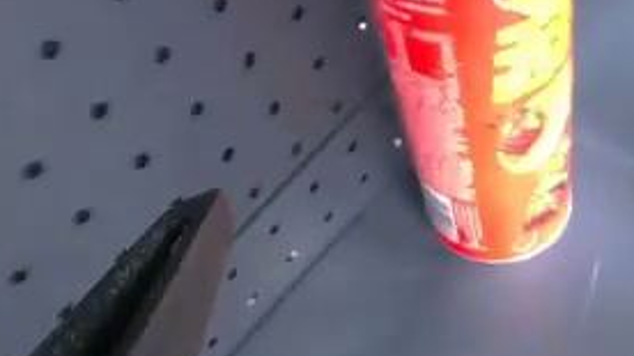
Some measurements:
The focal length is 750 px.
* **the point at (26, 203) distance to camera:** 22.1 cm.
* **true distance the point at (609, 53) to the back can at (467, 47):** 18.7 cm.
* **the back can at (467, 47) depth estimate:** 21.5 cm.
* **extra camera distance the point at (609, 53) compared to the point at (40, 223):** 14.0 cm.
* **sensor-to-point at (361, 24) distance:** 29.8 cm.
* **the point at (405, 49) distance from lens:** 22.6 cm.
